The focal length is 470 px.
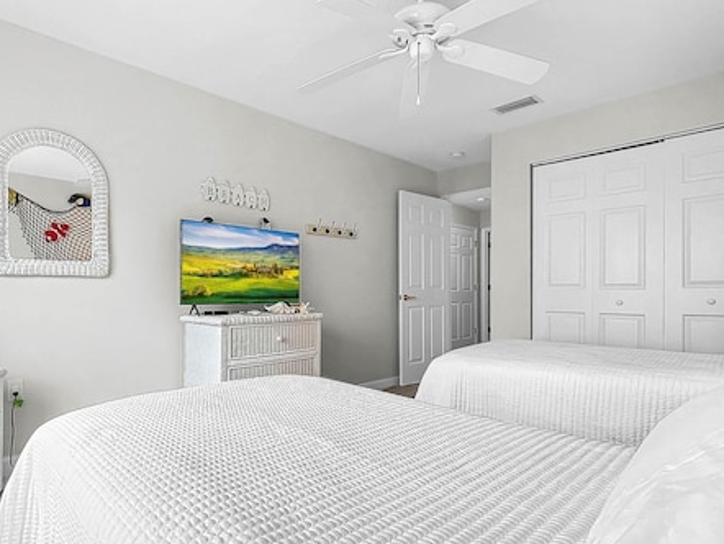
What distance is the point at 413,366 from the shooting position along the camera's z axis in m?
5.13

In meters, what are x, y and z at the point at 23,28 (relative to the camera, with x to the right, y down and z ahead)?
(-1.94, -1.39, 2.67)

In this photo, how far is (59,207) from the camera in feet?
9.07

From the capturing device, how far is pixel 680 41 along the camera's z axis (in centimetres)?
291

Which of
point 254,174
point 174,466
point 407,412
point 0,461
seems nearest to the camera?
point 174,466

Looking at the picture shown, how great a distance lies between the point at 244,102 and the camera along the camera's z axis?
3735 mm

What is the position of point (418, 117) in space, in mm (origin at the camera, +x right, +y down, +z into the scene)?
(472, -1307, 4036)

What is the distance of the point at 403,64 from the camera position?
310cm

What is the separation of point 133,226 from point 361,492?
2.79 metres

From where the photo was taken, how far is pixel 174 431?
116cm

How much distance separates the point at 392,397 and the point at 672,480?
3.98 ft

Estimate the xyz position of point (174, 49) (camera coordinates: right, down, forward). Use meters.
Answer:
(-1.17, -1.38, 2.92)

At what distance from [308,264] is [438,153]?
1.96 metres

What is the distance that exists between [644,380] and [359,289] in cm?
300

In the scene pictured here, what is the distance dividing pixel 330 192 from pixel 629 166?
2.52 metres

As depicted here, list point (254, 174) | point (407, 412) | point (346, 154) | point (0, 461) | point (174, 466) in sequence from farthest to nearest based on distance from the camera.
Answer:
point (346, 154) → point (254, 174) → point (0, 461) → point (407, 412) → point (174, 466)

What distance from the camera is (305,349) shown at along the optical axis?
3638mm

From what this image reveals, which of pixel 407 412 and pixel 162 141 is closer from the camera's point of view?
pixel 407 412

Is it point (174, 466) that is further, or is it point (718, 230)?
point (718, 230)

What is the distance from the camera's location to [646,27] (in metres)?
2.74

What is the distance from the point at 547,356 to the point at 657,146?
2149 millimetres

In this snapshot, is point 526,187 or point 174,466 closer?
point 174,466

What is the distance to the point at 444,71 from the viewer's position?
322cm
